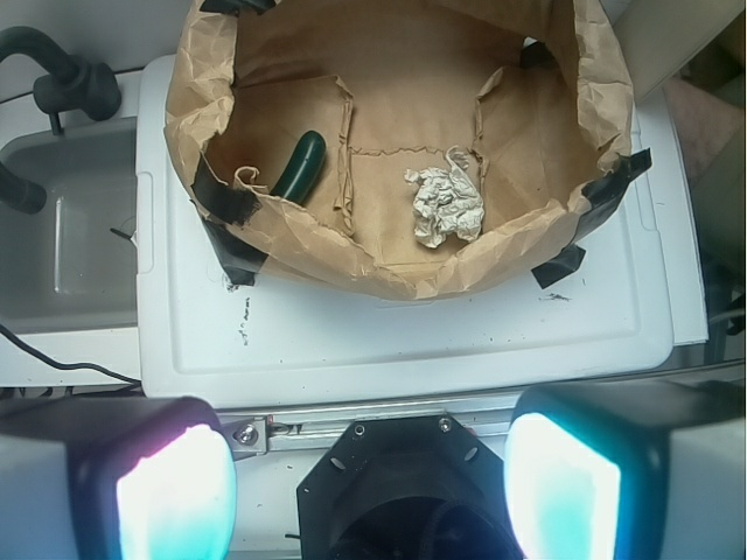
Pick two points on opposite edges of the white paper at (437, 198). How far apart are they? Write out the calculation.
True span ≈ 4.5 cm
Opposite edges: (413, 203), (478, 191)
Apparent span = √((478 - 413)² + (203 - 191)²) = 66 px
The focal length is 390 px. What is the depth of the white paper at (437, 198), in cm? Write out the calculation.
Distance from the camera = focal length · true span / apparent span = 390 · 4.5 / 66 = 26.6 cm
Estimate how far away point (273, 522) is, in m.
0.287
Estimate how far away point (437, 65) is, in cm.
30.9
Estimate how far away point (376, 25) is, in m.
0.286
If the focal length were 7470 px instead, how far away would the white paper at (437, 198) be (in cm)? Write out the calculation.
Distance from the camera = focal length · true span / apparent span = 7470 · 4.5 / 66 = 509.3 cm
